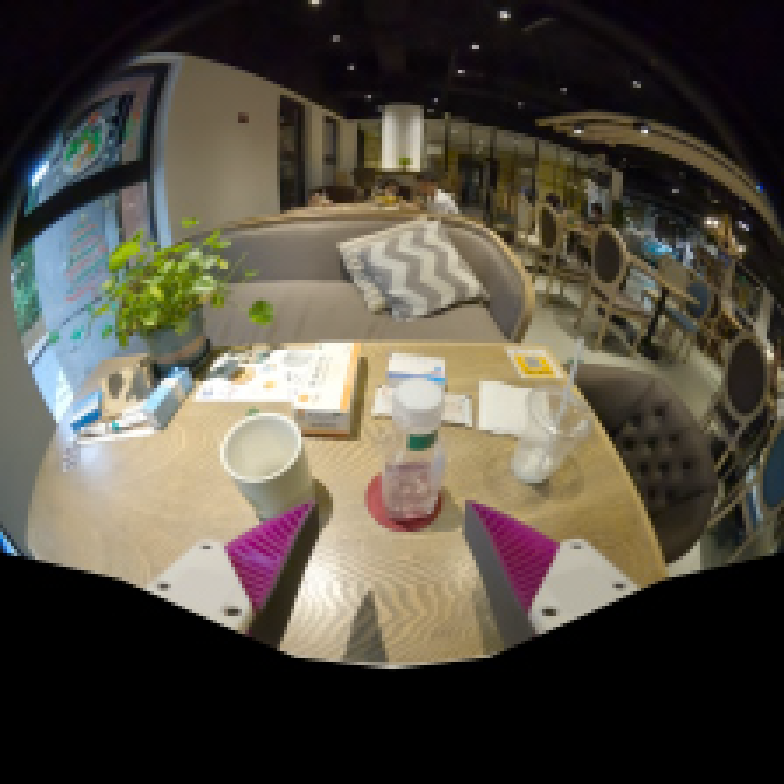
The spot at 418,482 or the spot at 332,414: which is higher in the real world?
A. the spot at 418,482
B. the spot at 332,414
A

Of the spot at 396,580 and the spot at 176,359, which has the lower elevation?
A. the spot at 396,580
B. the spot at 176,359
A

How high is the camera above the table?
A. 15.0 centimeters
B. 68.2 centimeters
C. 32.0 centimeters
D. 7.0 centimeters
C

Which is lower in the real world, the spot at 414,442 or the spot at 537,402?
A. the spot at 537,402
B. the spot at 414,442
A

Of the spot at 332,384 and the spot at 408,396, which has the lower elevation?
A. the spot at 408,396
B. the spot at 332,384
B

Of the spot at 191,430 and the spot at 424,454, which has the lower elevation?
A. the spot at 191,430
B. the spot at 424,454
A

